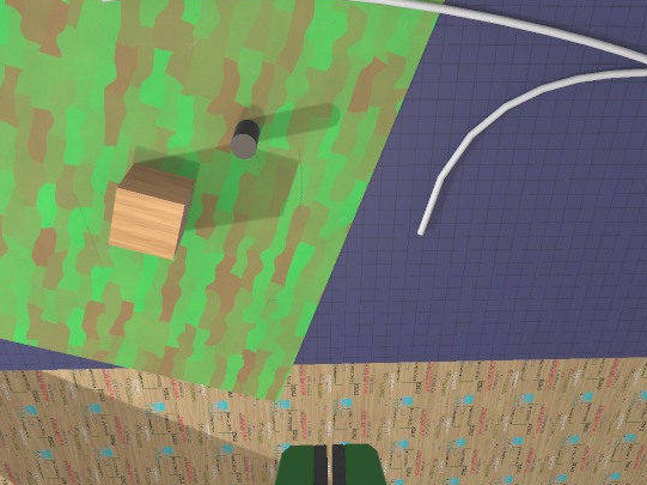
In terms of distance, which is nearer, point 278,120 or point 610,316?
point 278,120

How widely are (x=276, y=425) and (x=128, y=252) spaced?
4.014 feet

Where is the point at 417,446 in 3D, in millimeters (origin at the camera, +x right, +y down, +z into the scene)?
(264, 568, 1582)

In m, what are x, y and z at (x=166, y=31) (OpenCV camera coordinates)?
(-0.090, -0.121, 0.336)

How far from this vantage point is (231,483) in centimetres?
163.1

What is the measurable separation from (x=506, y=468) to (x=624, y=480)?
0.378 m

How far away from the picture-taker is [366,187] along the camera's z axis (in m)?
0.386

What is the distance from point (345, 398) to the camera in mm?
1488

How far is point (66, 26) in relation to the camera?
1.094 feet

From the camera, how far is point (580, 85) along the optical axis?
0.357 metres

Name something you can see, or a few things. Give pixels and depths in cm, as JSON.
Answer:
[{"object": "cube", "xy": [151, 211], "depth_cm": 34.6}, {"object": "cap", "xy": [245, 139], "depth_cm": 33.8}]

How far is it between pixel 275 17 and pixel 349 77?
55 mm

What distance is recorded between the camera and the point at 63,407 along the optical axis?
1.474 metres

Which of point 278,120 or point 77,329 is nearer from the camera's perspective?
point 278,120

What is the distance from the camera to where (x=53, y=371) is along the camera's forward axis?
1.417 metres

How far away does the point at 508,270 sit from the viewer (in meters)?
0.421

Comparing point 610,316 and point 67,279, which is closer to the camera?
point 67,279

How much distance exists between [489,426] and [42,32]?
4.936 feet
